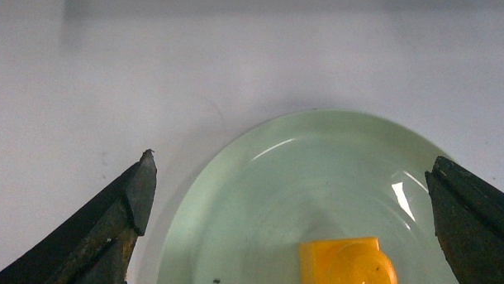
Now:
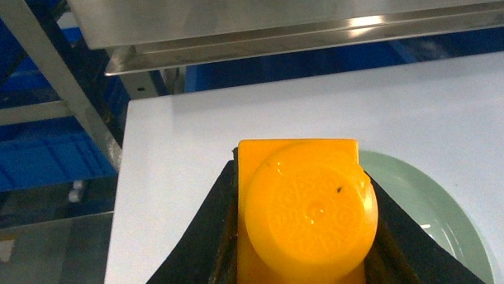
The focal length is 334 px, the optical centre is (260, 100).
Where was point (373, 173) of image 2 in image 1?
[369, 150]
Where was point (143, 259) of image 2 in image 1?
out of view
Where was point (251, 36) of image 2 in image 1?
out of view
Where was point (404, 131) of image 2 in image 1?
[425, 85]
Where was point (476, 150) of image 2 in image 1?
out of view
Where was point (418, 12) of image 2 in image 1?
out of view
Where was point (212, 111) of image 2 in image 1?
[128, 20]
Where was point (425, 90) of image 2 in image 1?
[465, 25]
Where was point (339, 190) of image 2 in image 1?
moved
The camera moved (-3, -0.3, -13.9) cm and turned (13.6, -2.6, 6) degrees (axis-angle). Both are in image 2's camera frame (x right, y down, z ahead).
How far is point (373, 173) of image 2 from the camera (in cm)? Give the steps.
Same point in image 1: (369, 150)
Lens distortion: small
Without the rotation = (369, 150) rotated by (-13.6, 2.6, -6) degrees = (403, 223)
Parallax in y = 223 - 173 = 50 px
Pixels from centre = 223 - 100 = 123 px
Depth = (focal length * move down - pixels from centre * move ahead) / parallax = (334 * (-0.3) - 123 * (-13.9)) / 50 = (-100.2 - (-1709.7)) / 50 = 1609.5 / 50 = 32.2 cm
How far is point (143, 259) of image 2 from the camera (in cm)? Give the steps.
Same point in image 1: out of view, so can't triangulate
Estimated depth ~ 28.8 cm
